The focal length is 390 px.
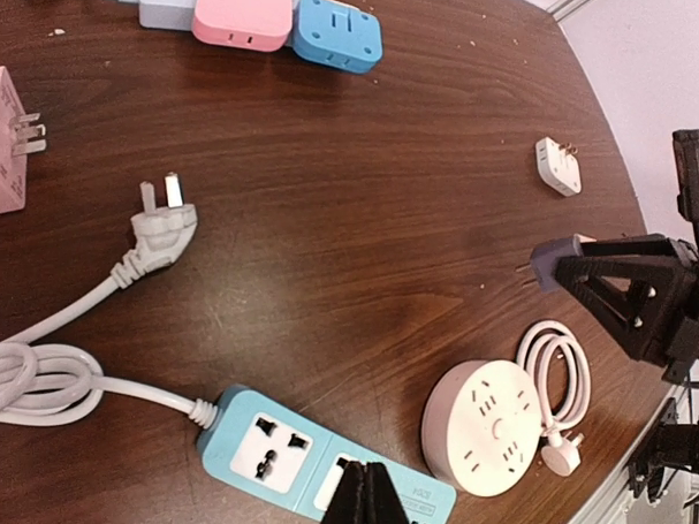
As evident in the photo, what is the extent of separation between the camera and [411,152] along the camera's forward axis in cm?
30.0

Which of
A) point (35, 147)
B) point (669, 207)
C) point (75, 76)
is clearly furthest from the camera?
point (669, 207)

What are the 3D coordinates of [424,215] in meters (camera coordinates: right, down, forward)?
(0.057, -0.035, 0.290)

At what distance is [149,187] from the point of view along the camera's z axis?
0.17m

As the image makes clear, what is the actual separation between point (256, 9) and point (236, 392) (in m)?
0.23

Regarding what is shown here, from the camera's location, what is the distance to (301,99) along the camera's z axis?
265 mm

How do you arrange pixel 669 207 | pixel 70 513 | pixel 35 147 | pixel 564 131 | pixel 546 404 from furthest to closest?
pixel 669 207 → pixel 564 131 → pixel 546 404 → pixel 35 147 → pixel 70 513

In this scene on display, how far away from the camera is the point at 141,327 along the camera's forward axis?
18.8 centimetres

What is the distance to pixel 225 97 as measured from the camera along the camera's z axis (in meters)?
0.24

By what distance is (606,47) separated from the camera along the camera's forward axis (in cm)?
54.0

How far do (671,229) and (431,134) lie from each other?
0.51 metres

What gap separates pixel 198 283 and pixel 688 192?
0.936ft

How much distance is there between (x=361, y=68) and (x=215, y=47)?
0.11 meters

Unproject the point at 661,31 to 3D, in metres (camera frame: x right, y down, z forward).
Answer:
(0.534, -0.409, 0.440)

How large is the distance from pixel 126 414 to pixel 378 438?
0.15 m

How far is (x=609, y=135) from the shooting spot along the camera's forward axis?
0.53 metres

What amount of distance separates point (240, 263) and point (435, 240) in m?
0.15

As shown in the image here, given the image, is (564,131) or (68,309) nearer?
(68,309)

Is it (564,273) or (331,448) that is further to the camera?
(564,273)

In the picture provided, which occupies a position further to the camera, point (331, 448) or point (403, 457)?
point (403, 457)

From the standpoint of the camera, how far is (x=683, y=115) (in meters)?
0.45

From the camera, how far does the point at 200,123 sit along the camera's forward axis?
228 mm

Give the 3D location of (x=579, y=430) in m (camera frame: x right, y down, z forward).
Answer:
(0.240, 0.174, 0.329)
